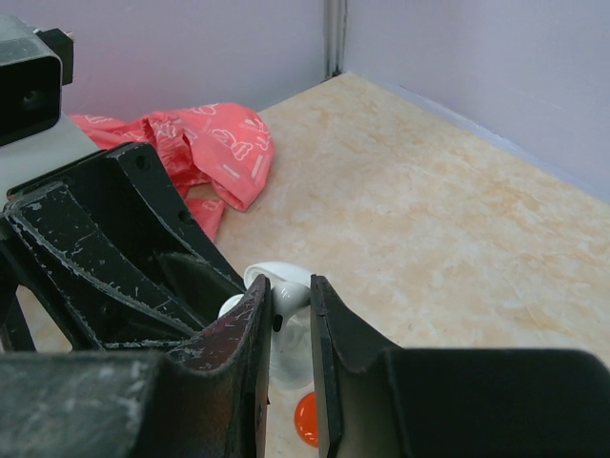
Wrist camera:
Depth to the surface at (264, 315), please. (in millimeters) 101 mm
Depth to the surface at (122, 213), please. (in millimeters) 181 mm
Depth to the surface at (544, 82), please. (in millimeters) 530 mm
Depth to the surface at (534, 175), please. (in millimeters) 574 mm
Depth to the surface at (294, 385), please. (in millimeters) 165 mm
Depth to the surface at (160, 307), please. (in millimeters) 154 mm
